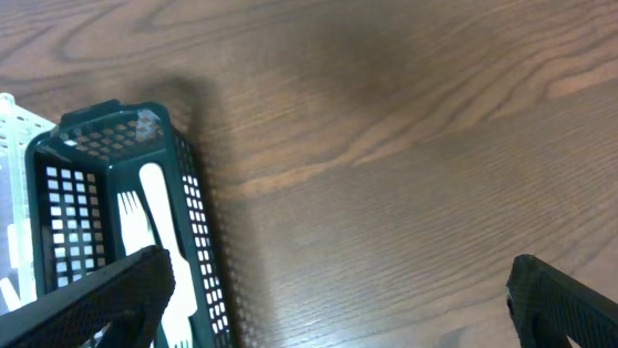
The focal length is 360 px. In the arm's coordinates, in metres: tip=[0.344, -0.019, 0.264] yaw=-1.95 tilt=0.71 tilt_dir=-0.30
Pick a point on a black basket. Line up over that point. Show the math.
Black basket: at (86, 157)
Going straight down, the gripper lands at: (356, 256)
Offset right in the picture ≈ -0.267 m
Offset up in the picture ≈ 0.091 m
Picture right, in the arm's axes = (cos(yaw), sin(yaw)) = (cos(-1.95), sin(-1.95)) = (-0.370, -0.929)
Picture up, in the arm's axes = (-sin(yaw), cos(yaw)) = (0.929, -0.370)
Move = offset right · picture right + offset up · picture up = -0.267 · (-0.370, -0.929) + 0.091 · (0.929, -0.370) = (0.183, 0.214) m
Target = tip + move = (0.344, -0.019) + (0.183, 0.214) = (0.527, 0.195) m
Length of the move = √(0.183² + 0.214²) = 0.282 m
Already lined up (within 0.02 m)? 0.282 ≥ 0.02, so no
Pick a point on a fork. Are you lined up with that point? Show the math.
Fork: at (137, 236)
Going straight down, the gripper lands at: (356, 256)
Offset right in the picture ≈ -0.221 m
Offset up in the picture ≈ 0.016 m
Picture right, in the arm's axes = (cos(yaw), sin(yaw)) = (cos(-1.95), sin(-1.95)) = (-0.370, -0.929)
Picture up, in the arm's axes = (-sin(yaw), cos(yaw)) = (0.929, -0.370)
Move = offset right · picture right + offset up · picture up = -0.221 · (-0.370, -0.929) + 0.016 · (0.929, -0.370) = (0.097, 0.199) m
Target = tip + move = (0.344, -0.019) + (0.097, 0.199) = (0.441, 0.180) m
Length of the move = √(0.097² + 0.199²) = 0.221 m
Lined up (within 0.02 m)? 0.221 ≥ 0.02, so no
